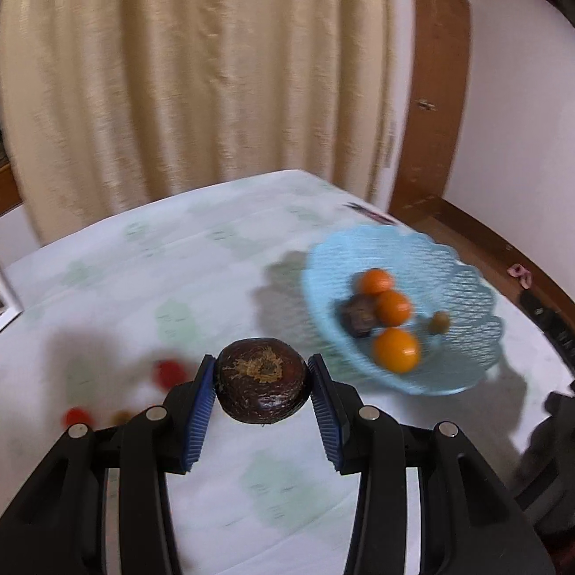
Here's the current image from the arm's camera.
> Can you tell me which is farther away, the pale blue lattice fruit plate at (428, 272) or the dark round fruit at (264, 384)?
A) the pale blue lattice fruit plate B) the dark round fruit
A) the pale blue lattice fruit plate
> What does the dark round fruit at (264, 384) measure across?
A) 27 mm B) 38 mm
B) 38 mm
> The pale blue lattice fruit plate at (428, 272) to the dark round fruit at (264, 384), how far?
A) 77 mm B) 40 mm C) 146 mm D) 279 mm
D) 279 mm
